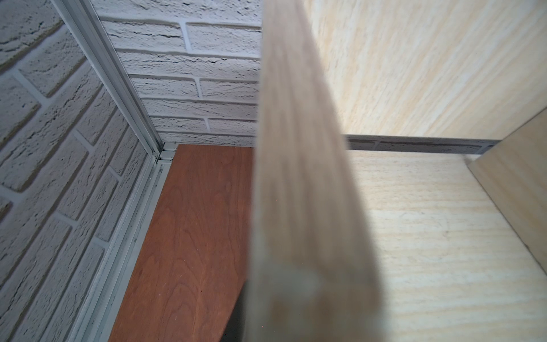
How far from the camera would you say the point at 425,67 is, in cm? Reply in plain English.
Measured from the camera, the point at 425,67 is 10.6 centimeters away.
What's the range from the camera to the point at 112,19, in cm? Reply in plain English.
The point at 112,19 lies at roughly 32.1 centimeters from the camera.
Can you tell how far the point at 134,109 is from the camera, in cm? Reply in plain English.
The point at 134,109 lies at roughly 42.5 centimeters from the camera.
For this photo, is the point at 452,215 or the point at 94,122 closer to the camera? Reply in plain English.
Between the point at 452,215 and the point at 94,122, the one that comes first in depth is the point at 452,215.
